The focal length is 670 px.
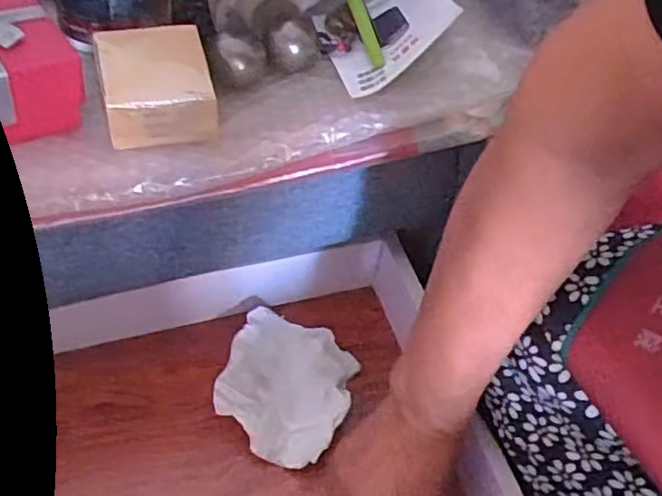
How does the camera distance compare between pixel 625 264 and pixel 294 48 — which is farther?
pixel 294 48

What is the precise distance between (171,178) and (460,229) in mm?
160

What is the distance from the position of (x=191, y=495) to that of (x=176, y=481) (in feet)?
0.050

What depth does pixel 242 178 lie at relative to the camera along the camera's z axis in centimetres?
39.0

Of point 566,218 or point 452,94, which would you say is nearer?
point 566,218

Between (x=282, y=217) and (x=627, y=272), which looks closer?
(x=627, y=272)

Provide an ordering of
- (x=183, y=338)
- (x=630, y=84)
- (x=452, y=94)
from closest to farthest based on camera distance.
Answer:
(x=630, y=84) < (x=452, y=94) < (x=183, y=338)

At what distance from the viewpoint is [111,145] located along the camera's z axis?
0.381 m

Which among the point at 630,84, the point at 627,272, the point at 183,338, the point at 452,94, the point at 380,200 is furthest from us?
the point at 183,338

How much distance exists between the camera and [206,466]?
49.0 centimetres

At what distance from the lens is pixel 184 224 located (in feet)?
1.364

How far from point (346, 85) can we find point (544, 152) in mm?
182

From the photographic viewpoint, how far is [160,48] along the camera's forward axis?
0.390m

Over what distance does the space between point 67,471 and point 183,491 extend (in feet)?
0.270

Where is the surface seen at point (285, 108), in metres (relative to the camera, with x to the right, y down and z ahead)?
(-0.028, -0.087, 0.417)

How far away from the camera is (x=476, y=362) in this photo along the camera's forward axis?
375 millimetres

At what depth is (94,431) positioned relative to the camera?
19.46 inches

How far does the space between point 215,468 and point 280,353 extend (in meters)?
0.099

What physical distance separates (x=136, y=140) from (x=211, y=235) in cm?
8.0

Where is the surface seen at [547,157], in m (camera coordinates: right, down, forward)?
(0.092, -0.039, 0.286)

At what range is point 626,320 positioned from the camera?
339mm

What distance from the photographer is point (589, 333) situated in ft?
1.116

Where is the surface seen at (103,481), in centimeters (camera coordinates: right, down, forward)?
(-16.0, 16.5, 47.5)
